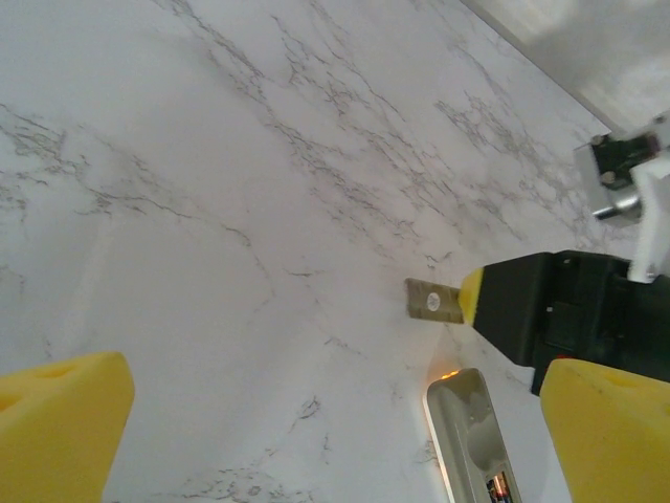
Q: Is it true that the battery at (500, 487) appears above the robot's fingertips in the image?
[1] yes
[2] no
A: 2
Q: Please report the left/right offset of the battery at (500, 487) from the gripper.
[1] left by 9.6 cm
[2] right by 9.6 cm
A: 2
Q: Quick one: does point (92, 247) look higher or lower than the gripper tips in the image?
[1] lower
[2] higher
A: 2
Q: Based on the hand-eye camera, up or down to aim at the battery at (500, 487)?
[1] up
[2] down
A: 2
